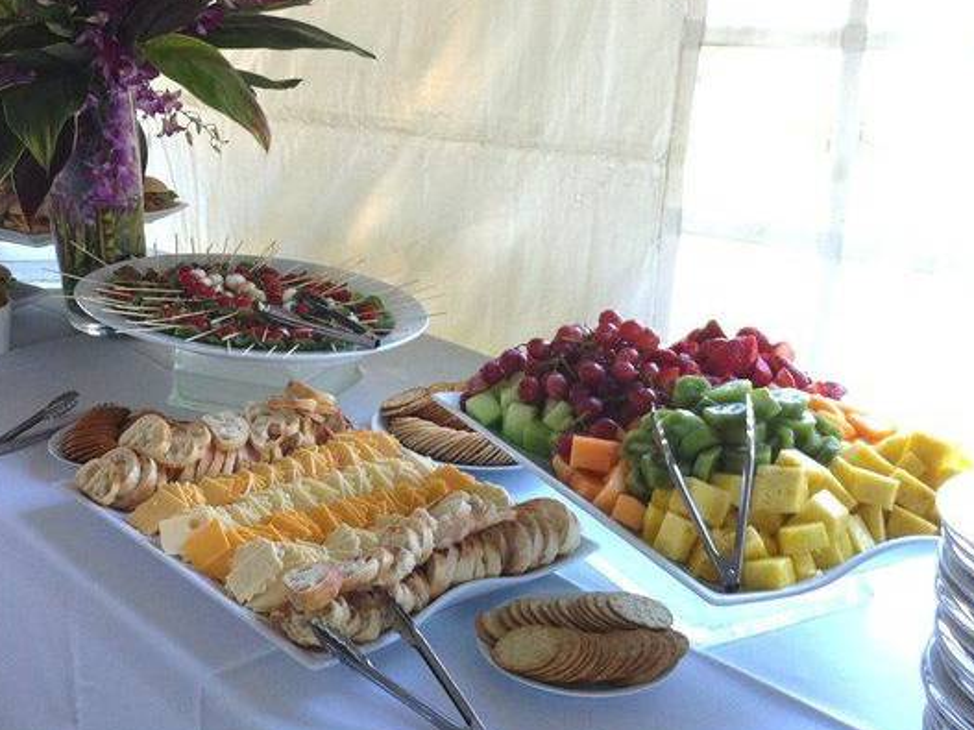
the fruit platter located at (x=703, y=422) camera distance (feet): 4.1
the oval platter of skewers located at (x=252, y=305) camera distance (feet): 5.4
the white ceramic platter located at (x=283, y=642) camera distance (feet): 3.7
the glass vase camera distance (feet): 6.1
the oval platter of skewers located at (x=252, y=305) measured length (feet): 1.3
Distance (the fruit platter located at (x=703, y=422), the white ceramic platter located at (x=283, y=642)) (feet): 1.4
the white ceramic platter located at (x=283, y=642) estimated length (feet): 1.4
